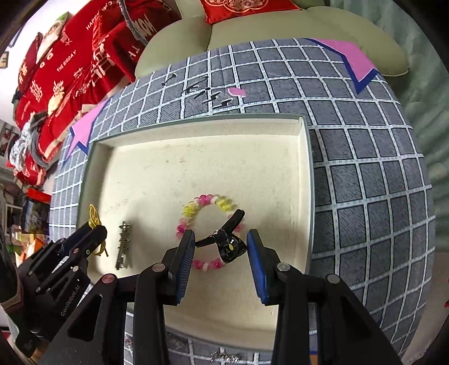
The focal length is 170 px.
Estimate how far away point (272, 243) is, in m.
0.146
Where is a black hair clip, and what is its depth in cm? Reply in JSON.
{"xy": [231, 247], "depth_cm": 12.0}
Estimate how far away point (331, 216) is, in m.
0.137
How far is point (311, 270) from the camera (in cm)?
13.2
